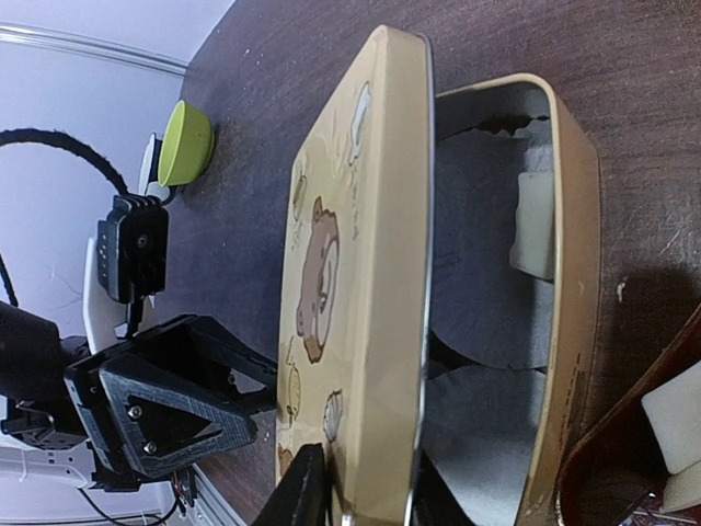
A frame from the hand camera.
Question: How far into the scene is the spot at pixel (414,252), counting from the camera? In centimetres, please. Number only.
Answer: 7.4

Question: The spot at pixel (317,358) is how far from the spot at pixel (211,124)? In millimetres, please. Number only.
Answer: 441

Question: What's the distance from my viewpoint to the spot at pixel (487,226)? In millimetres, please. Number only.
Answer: 146

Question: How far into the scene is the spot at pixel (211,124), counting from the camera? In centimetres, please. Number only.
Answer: 44.9

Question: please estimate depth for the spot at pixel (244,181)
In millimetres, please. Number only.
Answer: 340

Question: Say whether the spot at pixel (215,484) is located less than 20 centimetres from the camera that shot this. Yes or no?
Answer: No

